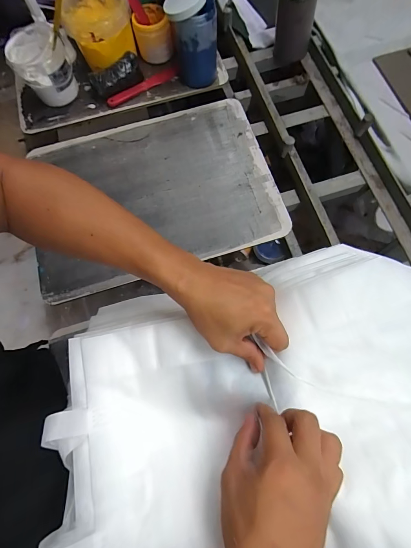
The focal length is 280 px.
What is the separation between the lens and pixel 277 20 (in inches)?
27.58

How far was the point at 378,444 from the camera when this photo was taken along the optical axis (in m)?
0.275

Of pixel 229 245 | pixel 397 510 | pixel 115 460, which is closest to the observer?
pixel 397 510

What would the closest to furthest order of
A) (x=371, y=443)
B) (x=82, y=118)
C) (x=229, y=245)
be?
1. (x=371, y=443)
2. (x=229, y=245)
3. (x=82, y=118)

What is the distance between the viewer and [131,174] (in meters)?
0.678

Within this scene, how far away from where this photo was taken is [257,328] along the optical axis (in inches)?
10.66

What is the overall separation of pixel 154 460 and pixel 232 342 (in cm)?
15.8

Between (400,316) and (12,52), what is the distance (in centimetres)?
91.2

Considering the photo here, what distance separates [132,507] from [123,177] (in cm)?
61.5

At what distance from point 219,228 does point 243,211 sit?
70mm

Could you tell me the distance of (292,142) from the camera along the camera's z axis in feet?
2.074

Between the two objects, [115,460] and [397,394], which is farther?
[115,460]

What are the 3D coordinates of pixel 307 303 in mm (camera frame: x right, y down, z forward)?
(108, 30, 299)

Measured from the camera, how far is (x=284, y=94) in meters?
0.782

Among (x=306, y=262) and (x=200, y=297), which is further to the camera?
(x=306, y=262)

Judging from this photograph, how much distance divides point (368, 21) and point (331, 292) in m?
0.994

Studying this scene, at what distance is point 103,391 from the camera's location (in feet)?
1.130

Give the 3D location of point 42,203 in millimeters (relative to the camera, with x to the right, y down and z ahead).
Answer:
(-158, -69, 278)

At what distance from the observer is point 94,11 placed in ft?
2.188

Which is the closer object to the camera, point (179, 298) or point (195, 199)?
point (179, 298)

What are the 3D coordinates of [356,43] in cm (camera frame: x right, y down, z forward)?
(42.7, -65.4, 76.2)

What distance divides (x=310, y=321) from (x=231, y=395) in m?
0.120

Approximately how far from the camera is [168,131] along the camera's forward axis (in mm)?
712
